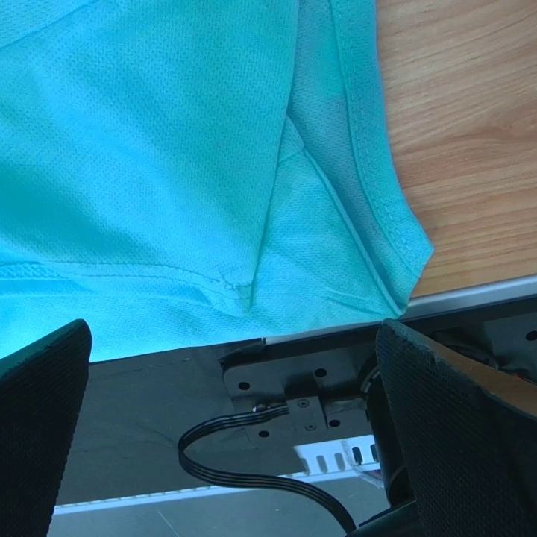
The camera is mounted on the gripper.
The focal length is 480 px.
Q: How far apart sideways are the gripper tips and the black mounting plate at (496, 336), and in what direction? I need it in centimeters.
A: Right 12.2 centimeters.
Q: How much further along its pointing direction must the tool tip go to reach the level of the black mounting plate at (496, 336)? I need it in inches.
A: About 1.4 inches.
